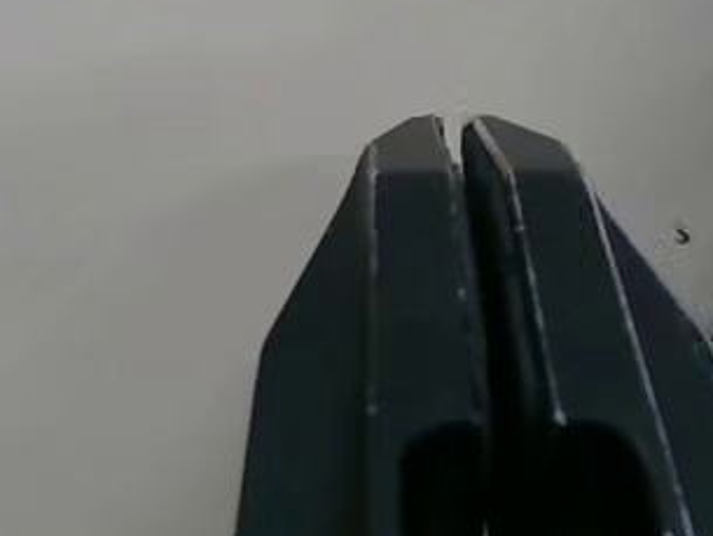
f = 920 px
How far into the scene is pixel <496, 120>, counting from the camera? Answer in a sentence.
It's 8.8 cm away.
What is the depth value of pixel <566, 246>? Tell me briefly.
6.7 cm from the camera.
is the camera less than 2.5 cm away from pixel <688, 392>
No.
Need depth of pixel <270, 392> from the camera. Tell me briefly.
Estimated at 6.2 cm.
What is the depth value of pixel <669, 396>? Tell me briefly.
Around 5.9 cm.
Is pixel <482, 291> out past 4 cm from the camera?
Yes.
Range to pixel <625, 275>? Answer in a sentence.
That's 6.6 cm.
